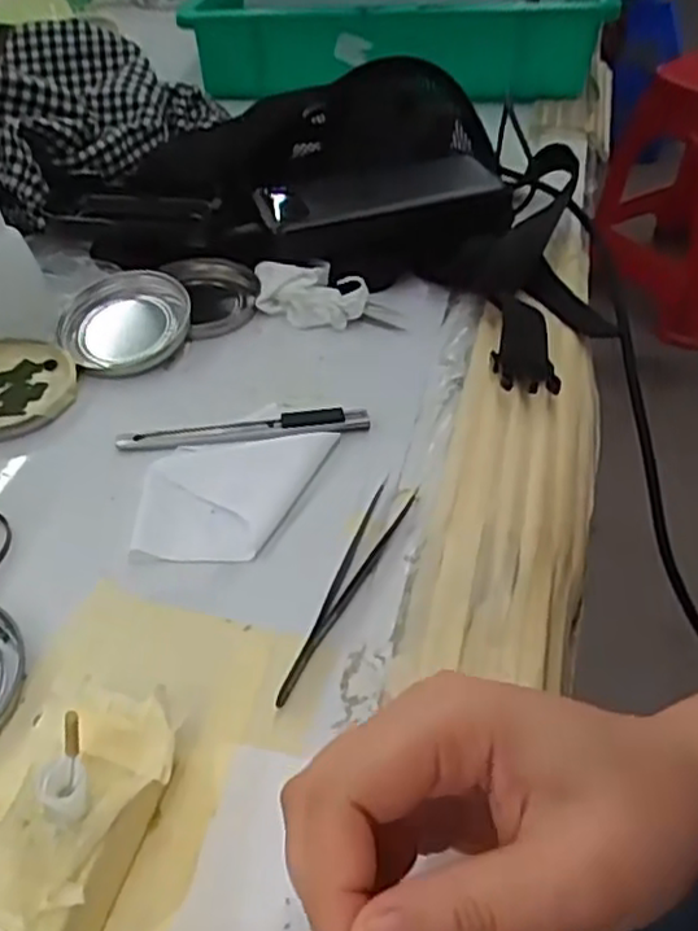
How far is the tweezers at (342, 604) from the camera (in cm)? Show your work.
Edges: (411, 493), (283, 705)
Real span parallel to the image plane ≈ 10.3 cm
Span in the image = √((411 − 283)² + (705 − 493)²) = 248 px
Focal length ≈ 830 px
Distance from the camera = focal length × real span ÷ span in the image = 830 × 10.3 ÷ 248 = 34.5 cm
